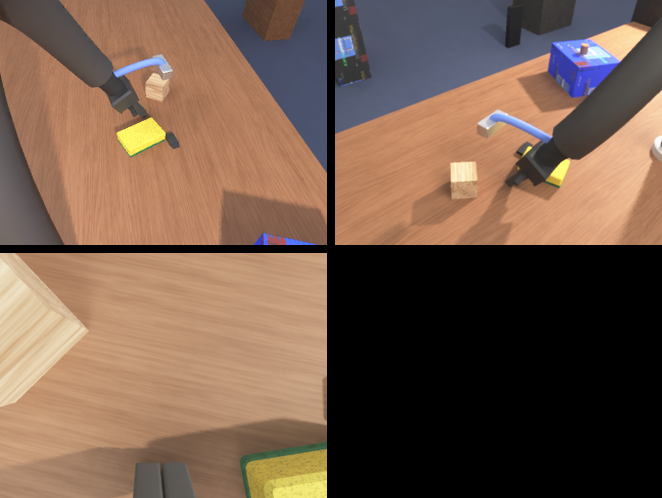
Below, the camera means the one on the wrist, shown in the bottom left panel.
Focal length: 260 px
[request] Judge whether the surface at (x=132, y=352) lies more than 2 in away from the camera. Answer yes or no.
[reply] Yes
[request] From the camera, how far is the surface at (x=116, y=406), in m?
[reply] 0.115 m
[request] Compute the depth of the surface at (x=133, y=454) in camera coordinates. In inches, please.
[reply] 4.6 in
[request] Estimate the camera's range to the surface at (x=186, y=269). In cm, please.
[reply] 11.4 cm
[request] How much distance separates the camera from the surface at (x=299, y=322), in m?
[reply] 0.118 m
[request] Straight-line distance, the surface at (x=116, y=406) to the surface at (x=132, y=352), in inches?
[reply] 1.0 in
